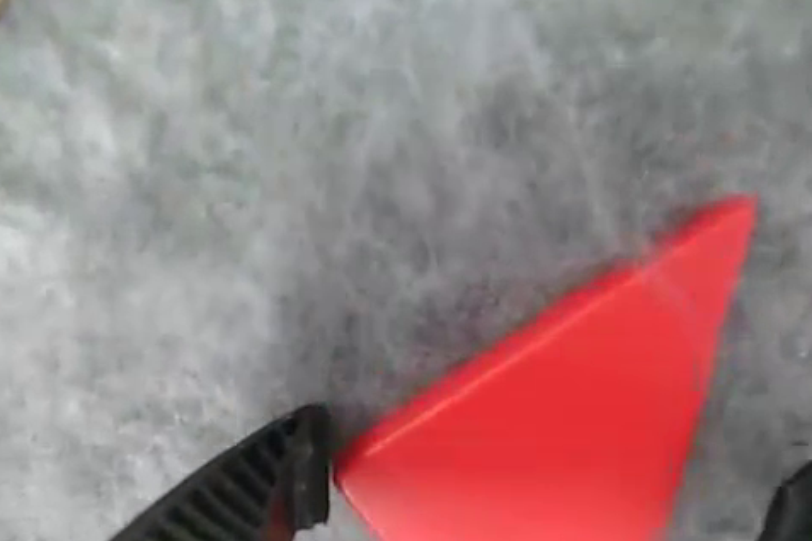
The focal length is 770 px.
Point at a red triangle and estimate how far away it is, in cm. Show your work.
Pixel: (518, 487)
Edges: (422, 394), (680, 469)
Size in pixels = sqrt((680 - 422)^2 + (469 - 394)^2) = 269 px
Real size ≈ 3.9 cm
Depth = focal length * real size / size in pixels = 770 * 3.9 / 269 = 11.2 cm
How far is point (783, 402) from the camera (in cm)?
11.2
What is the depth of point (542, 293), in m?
0.109
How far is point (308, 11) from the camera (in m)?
0.100
